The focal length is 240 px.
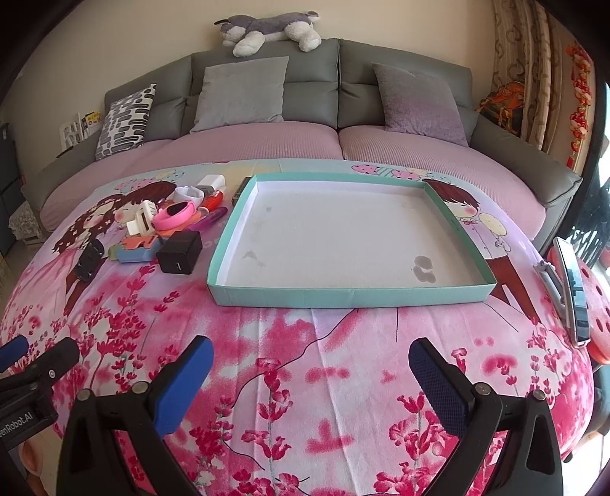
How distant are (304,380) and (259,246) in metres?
0.164

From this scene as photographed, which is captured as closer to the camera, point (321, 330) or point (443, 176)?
point (321, 330)

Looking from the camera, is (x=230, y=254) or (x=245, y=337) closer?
(x=245, y=337)

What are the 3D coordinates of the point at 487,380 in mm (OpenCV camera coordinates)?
(159, 99, 147)

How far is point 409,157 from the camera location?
1.793 ft

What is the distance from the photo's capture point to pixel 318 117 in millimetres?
905

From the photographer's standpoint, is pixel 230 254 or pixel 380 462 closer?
pixel 380 462

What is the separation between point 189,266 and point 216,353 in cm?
11.3

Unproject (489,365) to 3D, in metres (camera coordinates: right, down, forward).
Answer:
(0.167, 0.089, 0.156)

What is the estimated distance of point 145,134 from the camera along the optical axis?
87.0 cm

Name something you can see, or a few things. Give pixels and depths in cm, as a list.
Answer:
- empty teal tray (355, 296): 19.6 cm

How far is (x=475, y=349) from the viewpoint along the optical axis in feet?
0.559

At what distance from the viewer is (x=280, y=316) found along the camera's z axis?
0.662 feet

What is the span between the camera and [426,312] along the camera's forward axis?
204 mm

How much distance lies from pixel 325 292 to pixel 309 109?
100.3 cm

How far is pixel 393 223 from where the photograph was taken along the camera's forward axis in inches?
12.05

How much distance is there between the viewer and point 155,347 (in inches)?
6.70

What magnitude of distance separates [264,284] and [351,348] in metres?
0.105
